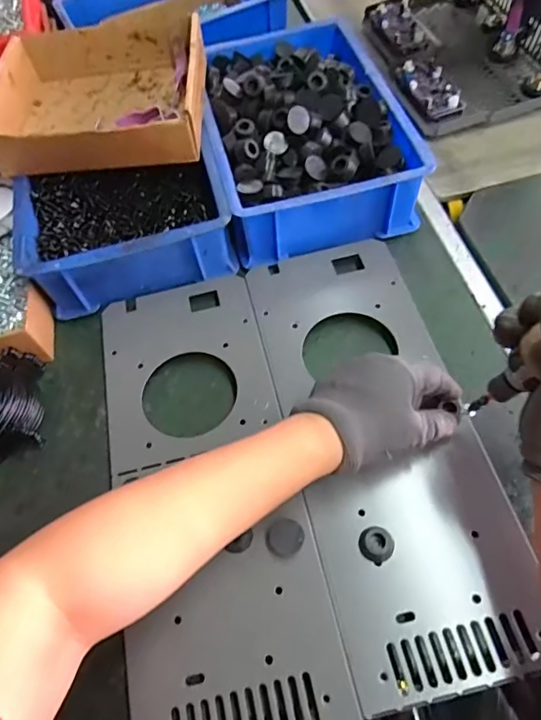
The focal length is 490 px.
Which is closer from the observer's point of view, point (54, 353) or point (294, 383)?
point (294, 383)

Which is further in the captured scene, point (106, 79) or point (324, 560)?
point (106, 79)

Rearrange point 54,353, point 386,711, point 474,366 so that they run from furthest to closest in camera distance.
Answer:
point 54,353
point 474,366
point 386,711

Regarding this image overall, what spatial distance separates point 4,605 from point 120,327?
29.1 cm

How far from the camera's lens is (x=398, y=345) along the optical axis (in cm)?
45.4

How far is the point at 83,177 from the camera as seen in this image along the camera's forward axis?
0.53 meters

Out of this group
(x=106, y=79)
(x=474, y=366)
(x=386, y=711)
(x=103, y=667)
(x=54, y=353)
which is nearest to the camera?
(x=386, y=711)

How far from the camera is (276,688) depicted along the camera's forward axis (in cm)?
32.8

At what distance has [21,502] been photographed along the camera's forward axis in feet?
1.40

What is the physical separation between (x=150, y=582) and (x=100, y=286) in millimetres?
312

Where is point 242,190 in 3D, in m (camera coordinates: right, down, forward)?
(-0.027, -0.167, 0.485)

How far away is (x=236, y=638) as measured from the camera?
344 millimetres

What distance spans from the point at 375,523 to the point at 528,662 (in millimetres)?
127

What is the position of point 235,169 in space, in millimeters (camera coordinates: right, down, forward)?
(-35, -190, 494)

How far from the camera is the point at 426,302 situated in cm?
49.0

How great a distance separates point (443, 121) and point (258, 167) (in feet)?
0.90

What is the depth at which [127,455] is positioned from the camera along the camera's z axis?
1.355 ft

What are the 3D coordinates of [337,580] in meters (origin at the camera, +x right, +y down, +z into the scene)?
(0.048, 0.160, 0.358)

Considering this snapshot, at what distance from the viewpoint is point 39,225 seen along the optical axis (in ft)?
1.65

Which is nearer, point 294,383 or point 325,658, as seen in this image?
point 325,658

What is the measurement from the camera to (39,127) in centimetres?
55.0

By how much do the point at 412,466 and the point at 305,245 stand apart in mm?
252

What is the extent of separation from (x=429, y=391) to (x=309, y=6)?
2.333 feet
